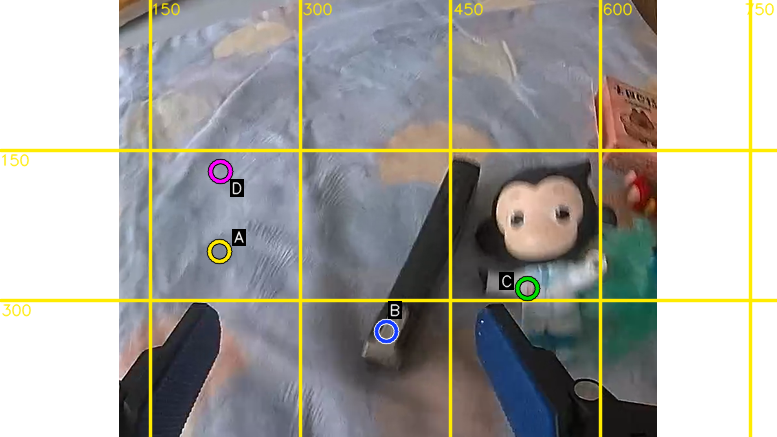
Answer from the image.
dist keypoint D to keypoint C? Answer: 13.7 centimeters
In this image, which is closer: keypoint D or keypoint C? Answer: keypoint C
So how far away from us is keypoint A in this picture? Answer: 14.7 centimeters
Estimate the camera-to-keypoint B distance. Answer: 11.3 centimeters
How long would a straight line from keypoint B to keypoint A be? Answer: 7.7 centimeters
